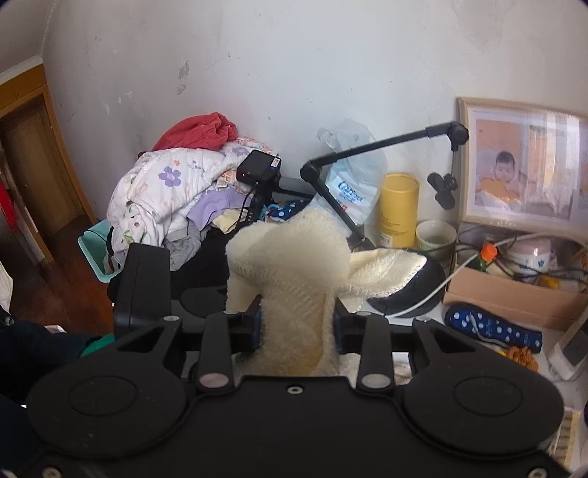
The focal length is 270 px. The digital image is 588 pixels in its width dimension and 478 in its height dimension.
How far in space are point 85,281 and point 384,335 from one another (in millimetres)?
2544

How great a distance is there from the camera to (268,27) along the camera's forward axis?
487 mm

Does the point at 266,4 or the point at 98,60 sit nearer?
the point at 266,4

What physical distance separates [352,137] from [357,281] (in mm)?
370

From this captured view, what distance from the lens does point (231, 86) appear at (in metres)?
0.646

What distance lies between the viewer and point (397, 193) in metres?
0.473

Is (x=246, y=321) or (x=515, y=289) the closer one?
(x=246, y=321)

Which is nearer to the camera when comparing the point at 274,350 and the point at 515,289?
the point at 274,350

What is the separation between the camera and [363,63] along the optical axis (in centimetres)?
44.3

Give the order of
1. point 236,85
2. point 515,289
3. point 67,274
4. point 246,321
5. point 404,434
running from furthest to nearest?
point 67,274
point 236,85
point 515,289
point 246,321
point 404,434

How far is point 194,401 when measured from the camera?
0.049 metres

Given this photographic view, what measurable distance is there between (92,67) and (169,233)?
4.567 ft

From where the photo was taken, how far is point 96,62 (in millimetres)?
959

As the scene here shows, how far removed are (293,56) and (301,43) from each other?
1.43 inches

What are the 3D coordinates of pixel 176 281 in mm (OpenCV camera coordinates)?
(-260, 99, 555)

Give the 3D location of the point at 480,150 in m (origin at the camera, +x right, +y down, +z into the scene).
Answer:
(0.328, -0.153, 0.387)

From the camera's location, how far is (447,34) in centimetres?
31.9

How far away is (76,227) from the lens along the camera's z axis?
2.697 meters

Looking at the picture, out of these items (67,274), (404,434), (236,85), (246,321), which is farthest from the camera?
(67,274)

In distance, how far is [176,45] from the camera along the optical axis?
2.135ft

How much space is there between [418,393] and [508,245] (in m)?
0.443

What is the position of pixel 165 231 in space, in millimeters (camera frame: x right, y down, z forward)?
(-278, -10, 540)

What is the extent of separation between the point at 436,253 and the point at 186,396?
54.4 cm
